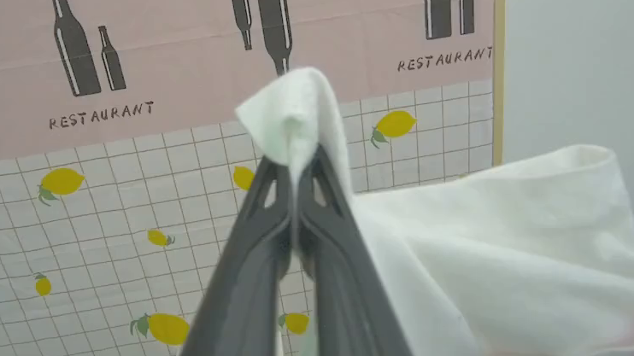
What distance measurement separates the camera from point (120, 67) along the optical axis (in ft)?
2.05

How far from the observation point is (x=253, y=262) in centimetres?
7.3

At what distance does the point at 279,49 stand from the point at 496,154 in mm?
467

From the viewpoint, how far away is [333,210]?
0.09 meters

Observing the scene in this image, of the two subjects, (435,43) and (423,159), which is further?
(423,159)

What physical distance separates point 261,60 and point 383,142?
0.883 ft

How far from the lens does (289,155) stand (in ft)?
0.29

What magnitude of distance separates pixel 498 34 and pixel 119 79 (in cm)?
65.6

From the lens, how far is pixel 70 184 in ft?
2.27

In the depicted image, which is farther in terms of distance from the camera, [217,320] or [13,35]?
[13,35]

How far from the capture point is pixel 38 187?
0.68 metres

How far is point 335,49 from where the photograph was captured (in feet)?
2.25

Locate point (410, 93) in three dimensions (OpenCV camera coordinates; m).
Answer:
(0.166, -0.153, 0.747)

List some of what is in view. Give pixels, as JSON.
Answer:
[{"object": "garment", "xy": [501, 242]}]

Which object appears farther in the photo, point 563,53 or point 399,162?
point 563,53

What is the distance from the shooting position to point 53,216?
2.334 ft

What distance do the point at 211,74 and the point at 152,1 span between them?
0.478ft

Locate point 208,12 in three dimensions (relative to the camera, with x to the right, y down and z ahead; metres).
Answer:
(-0.170, -0.263, 0.619)
